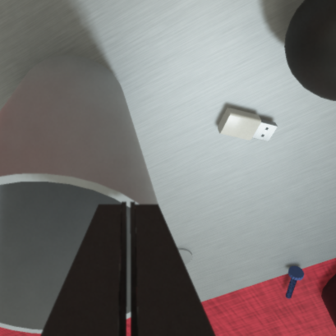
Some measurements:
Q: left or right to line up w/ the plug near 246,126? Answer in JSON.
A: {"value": "right"}
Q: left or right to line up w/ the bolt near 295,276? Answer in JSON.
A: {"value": "right"}
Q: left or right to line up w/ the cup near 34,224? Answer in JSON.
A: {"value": "left"}
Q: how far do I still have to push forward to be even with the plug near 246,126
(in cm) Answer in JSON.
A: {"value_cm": 11.8}
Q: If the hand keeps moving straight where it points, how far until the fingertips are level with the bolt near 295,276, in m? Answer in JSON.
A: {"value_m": 0.114}
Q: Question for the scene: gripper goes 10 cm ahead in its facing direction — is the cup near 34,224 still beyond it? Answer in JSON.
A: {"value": false}
